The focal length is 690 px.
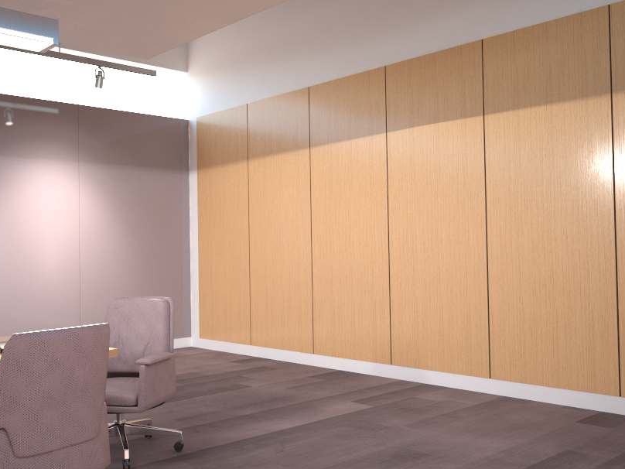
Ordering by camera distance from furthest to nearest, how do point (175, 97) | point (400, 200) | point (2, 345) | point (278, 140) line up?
1. point (175, 97)
2. point (278, 140)
3. point (400, 200)
4. point (2, 345)

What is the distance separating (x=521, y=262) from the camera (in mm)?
5655

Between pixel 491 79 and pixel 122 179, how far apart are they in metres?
4.75

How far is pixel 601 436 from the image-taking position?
451 cm

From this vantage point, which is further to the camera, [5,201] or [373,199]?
[5,201]

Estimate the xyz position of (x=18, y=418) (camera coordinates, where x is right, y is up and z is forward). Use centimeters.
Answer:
(-110, -69, 256)

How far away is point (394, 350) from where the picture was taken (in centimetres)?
661

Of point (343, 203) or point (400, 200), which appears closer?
point (400, 200)

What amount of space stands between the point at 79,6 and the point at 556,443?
452 centimetres

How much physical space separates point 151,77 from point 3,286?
11.3 feet

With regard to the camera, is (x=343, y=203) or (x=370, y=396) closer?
(x=370, y=396)

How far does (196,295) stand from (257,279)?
4.36 ft

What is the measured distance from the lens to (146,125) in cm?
877

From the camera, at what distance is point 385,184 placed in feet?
22.0

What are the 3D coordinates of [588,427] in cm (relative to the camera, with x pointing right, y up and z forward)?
(189, -132, 472)

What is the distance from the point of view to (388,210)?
6.68 meters

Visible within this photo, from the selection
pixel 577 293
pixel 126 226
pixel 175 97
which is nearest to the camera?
pixel 577 293

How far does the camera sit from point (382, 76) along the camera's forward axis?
22.1ft

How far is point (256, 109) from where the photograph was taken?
8159 millimetres

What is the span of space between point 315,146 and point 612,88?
3.17 meters

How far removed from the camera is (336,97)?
7.20 m

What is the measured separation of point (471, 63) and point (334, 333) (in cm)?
302

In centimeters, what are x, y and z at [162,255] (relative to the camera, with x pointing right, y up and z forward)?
(-194, -27, 888)
